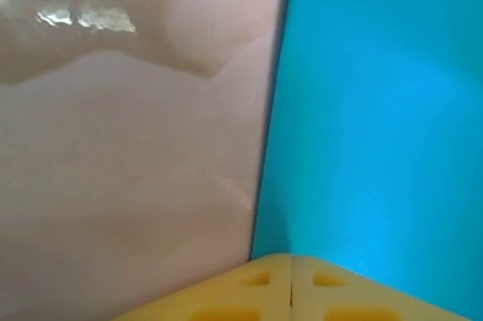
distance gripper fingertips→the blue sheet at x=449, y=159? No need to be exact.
5 cm
